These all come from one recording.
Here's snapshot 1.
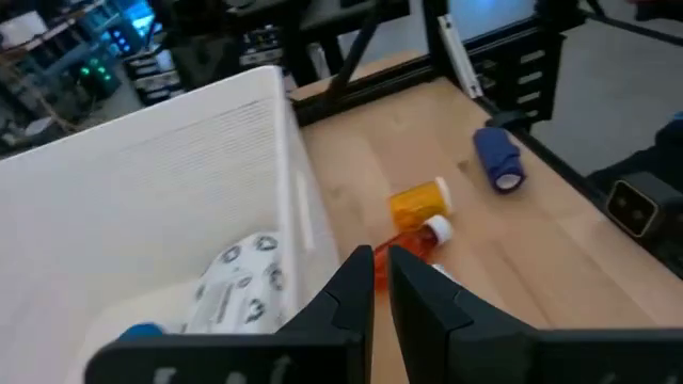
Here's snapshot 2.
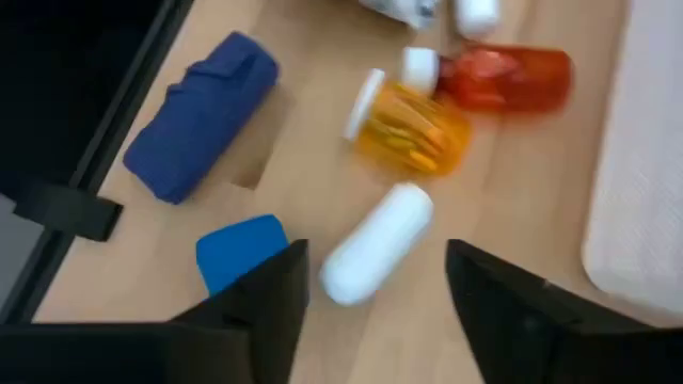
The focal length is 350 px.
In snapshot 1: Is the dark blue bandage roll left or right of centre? Right
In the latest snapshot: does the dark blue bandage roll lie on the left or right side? Left
